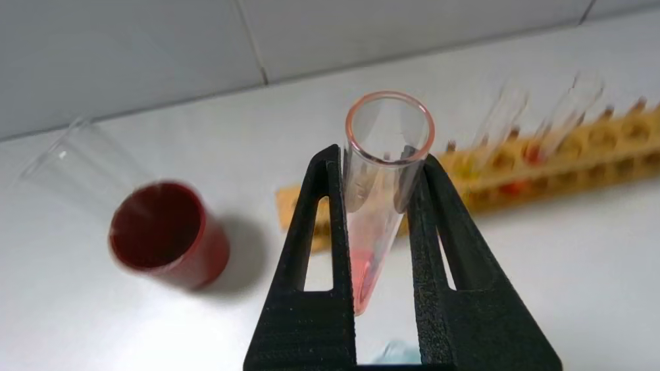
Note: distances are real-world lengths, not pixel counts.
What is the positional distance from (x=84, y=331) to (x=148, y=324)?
64 millimetres

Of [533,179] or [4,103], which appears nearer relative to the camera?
[533,179]

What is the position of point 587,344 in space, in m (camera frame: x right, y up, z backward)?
(0.226, -0.139, -0.368)

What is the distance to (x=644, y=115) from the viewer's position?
0.363m

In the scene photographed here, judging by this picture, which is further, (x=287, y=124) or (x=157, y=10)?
(x=287, y=124)

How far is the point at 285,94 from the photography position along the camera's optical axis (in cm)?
51.8

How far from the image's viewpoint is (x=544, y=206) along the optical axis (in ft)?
1.402

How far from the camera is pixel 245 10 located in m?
0.421

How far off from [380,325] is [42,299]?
0.340 metres

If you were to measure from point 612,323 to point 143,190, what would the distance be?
1.409ft

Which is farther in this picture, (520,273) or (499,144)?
(520,273)

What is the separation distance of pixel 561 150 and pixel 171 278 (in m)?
0.351

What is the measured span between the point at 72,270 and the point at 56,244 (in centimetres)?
3.8

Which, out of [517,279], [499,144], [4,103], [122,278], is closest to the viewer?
[499,144]

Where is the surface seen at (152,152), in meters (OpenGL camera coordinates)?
(-0.207, 0.039, -0.498)

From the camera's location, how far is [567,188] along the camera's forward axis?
416 mm

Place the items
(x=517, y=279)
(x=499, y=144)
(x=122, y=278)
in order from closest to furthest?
(x=499, y=144), (x=517, y=279), (x=122, y=278)

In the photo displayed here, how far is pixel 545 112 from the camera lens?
0.471 meters

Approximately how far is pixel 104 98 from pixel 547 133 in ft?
1.554

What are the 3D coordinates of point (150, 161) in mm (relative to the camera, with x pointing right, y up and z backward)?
(-207, 28, -493)

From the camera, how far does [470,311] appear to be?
77mm

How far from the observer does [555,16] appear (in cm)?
50.1

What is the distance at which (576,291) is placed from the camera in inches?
15.31
